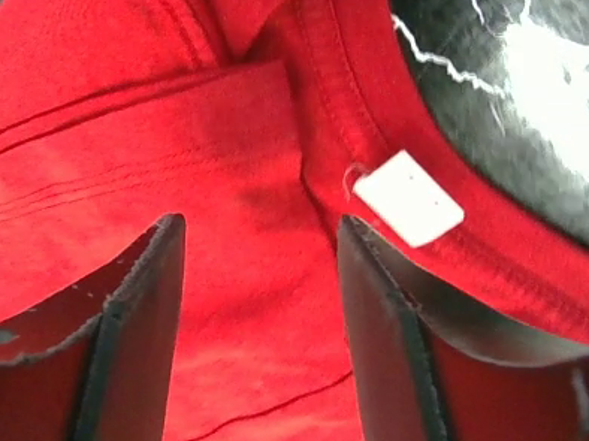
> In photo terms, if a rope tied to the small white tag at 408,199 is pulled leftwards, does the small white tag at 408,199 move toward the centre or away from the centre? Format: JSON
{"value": "toward the centre"}
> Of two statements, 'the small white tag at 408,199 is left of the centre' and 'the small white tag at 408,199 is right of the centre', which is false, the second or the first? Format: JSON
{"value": "the first"}
